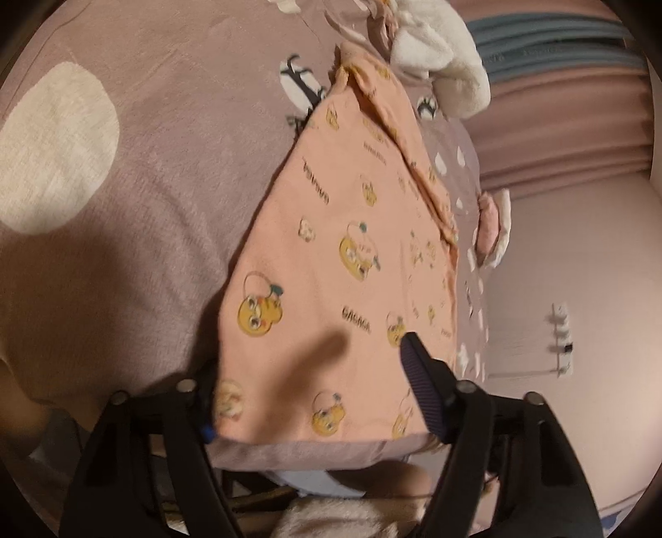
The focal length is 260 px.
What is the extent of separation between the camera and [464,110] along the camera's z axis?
0.52 meters

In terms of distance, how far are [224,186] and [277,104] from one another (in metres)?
0.08

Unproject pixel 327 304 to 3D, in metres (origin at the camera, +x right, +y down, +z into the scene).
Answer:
(-0.002, 0.017, 0.131)

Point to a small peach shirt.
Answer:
[344,265]

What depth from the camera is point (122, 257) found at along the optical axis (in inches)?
2.43

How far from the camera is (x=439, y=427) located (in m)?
0.07

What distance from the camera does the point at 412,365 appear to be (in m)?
0.10

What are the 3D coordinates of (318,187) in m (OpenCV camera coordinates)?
(-0.007, -0.049, 0.144)

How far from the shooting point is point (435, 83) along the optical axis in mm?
514

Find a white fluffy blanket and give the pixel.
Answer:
[443,54]

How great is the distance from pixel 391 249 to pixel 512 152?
161.9 centimetres

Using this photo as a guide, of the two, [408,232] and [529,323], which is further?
[529,323]

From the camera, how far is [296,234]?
12.0 cm

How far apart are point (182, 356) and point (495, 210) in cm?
93.4

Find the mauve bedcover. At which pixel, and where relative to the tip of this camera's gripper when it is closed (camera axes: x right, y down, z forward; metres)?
(166,166), offset (-0.062, -0.075, -0.055)

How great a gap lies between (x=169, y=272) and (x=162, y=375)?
3.8 cm

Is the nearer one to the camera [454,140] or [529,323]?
[454,140]

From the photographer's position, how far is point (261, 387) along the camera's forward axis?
95mm

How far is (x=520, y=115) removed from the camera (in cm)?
93.7

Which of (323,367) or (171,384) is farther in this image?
(323,367)
